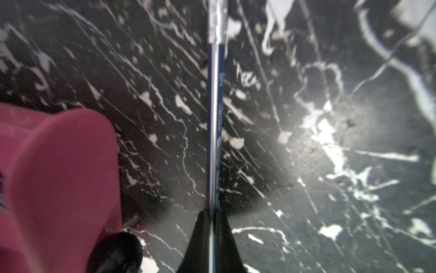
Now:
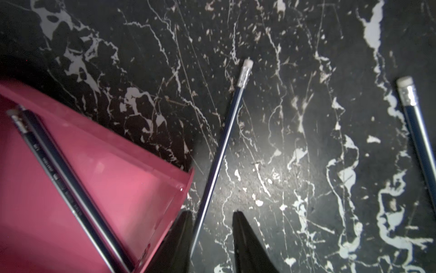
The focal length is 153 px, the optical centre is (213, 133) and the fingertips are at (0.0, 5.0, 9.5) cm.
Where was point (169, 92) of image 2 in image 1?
[29, 8]
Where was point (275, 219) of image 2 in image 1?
[277, 163]
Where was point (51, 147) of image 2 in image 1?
out of view
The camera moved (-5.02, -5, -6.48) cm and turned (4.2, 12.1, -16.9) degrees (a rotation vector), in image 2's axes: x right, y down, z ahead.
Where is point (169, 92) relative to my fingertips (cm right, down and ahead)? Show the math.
Same point in image 1: (29, 8)
Lens distortion: small
Corrected for the turn = (29, 8) rotated by (-4.2, -12.1, 16.9) degrees = (6, -70)
Parallax in x = 6 - 169 = -163 px
Pixels from centre = 6 - 213 = -207 px
Depth = (focal length * move right - pixels from centre * move ahead) / parallax = (153 * (-5.02) - (-207) * (-6.48)) / (-163) = (-768.06 - 1341.36) / (-163) = -2109.42 / (-163) = 12.9 cm
Right of the camera: about -3.8 cm
Down from the camera: about -3.3 cm
From the fingertips = (right, down, depth) - fingertips = (-3.8, -3.3, 12.9) - (0.0, 5.0, 9.5) = (-3.8, -8.3, 3.4) cm
Between the fingers? no
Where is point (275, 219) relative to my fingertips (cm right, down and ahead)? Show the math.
Same point in image 1: (277, 163)
Lens distortion: small
Corrected for the turn = (277, 163) rotated by (-4.2, -12.1, 16.9) degrees = (231, 185)
Parallax in x = 231 - 275 = -44 px
Pixels from centre = 231 - 213 = 18 px
Depth = (focal length * move right - pixels from centre * move ahead) / parallax = (153 * (-5.02) - 18 * (-6.48)) / (-44) = (-768.06 - (-116.64)) / (-44) = -651.42 / (-44) = 14.8 cm
Right of the camera: about 6.0 cm
Down from the camera: about 7.8 cm
From the fingertips = (right, down, depth) - fingertips = (6.0, 7.8, 14.8) - (0.0, 5.0, 9.5) = (6.0, 2.8, 5.3) cm
Between the fingers? no
